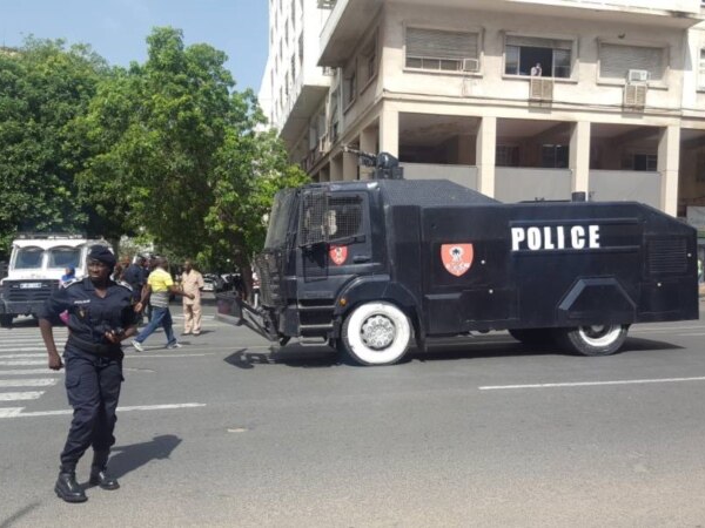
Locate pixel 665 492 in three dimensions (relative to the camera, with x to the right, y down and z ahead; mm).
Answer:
(2130, 1554, 4679)

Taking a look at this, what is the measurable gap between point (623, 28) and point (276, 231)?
683 inches

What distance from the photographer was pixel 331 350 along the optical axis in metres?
11.7

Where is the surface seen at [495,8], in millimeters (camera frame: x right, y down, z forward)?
(4428, -7922, 21484)

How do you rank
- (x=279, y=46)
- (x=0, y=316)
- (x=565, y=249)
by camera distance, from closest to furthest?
(x=565, y=249)
(x=0, y=316)
(x=279, y=46)

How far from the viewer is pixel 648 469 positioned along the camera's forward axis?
5.15m

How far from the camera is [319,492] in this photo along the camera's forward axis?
15.7 ft

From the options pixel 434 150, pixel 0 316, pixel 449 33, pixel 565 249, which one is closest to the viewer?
pixel 565 249

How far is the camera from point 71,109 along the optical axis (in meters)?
27.8

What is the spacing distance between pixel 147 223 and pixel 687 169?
21240 mm

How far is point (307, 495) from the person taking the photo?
15.5 ft

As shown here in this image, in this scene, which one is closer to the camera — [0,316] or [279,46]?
[0,316]

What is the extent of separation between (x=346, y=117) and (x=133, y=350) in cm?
1640

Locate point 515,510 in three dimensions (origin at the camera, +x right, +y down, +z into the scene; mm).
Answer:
(1036, 1574, 4408)

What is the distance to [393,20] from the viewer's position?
69.3 ft

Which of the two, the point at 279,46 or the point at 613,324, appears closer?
the point at 613,324

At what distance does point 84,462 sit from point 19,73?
26.3 meters

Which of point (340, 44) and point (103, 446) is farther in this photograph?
point (340, 44)

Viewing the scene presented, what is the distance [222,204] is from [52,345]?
1828 centimetres

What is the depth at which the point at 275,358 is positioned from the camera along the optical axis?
1097 cm

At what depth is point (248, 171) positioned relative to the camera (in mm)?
23084

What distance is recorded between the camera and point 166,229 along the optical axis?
80.9 feet

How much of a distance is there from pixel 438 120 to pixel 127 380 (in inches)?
644
